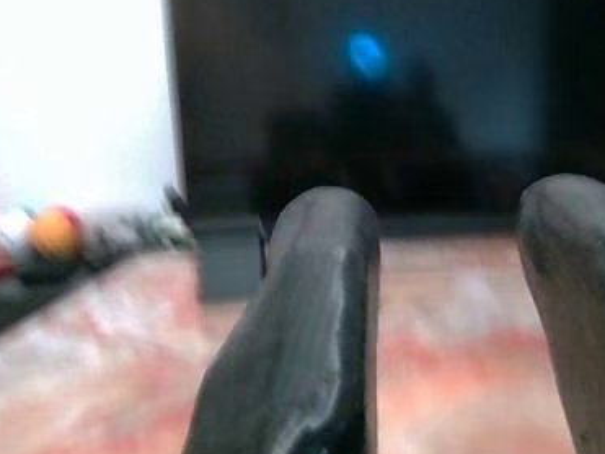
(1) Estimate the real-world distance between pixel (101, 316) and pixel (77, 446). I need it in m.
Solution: about 0.274 meters
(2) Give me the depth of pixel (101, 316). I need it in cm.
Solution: about 66.5 centimeters
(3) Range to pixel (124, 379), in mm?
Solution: about 497 millimeters
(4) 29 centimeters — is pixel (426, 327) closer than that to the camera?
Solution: no
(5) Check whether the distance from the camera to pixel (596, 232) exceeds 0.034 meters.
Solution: yes
